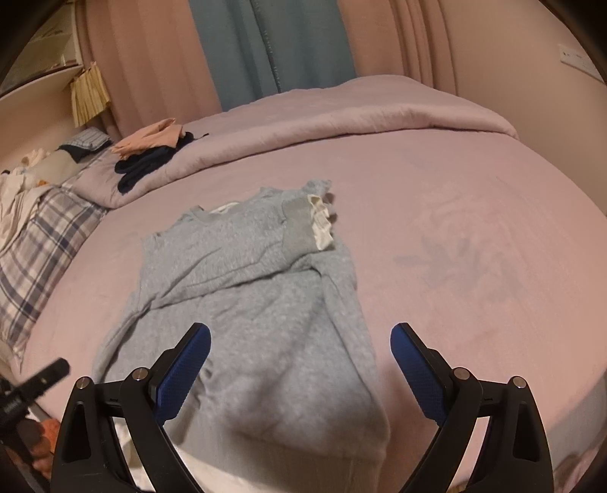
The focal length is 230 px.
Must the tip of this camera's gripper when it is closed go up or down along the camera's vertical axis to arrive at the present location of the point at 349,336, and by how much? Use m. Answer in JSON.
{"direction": "down", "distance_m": 0.030}

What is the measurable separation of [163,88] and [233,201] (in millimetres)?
1341

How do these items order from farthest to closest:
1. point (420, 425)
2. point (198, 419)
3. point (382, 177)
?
point (382, 177) → point (198, 419) → point (420, 425)

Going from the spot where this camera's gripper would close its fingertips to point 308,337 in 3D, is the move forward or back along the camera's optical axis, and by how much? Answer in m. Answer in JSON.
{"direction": "forward", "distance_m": 0.081}

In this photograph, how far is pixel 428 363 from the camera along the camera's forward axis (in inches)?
2.89

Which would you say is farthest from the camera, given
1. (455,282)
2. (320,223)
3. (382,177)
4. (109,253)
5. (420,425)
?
(109,253)

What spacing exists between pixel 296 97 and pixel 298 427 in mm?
1229

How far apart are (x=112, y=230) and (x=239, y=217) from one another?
568 millimetres

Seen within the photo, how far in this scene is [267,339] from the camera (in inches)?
8.50

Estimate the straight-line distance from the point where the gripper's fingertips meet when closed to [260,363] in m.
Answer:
0.098

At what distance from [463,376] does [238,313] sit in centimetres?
22.6

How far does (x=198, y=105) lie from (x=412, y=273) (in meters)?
1.532

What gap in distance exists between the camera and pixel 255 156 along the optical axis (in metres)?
0.612

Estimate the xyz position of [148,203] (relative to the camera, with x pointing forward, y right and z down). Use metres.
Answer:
(0.619, -0.496, -0.188)

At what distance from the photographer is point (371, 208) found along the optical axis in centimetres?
33.1

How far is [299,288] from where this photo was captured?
0.837ft

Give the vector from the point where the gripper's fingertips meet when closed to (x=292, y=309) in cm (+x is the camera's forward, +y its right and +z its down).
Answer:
(10.8, -1.2, 1.2)

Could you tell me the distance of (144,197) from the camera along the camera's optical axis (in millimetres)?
678

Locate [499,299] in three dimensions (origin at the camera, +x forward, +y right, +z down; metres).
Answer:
(0.179, 0.204, 0.040)

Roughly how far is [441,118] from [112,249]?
0.989 m

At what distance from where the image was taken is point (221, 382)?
0.603 feet

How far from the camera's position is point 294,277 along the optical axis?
0.268 m

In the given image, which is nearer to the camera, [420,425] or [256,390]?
[420,425]

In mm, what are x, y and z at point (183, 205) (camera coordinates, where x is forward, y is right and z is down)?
(516, -298, -138)

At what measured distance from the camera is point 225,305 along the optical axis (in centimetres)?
26.0

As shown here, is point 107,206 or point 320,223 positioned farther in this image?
point 107,206

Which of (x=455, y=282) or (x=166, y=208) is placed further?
(x=166, y=208)
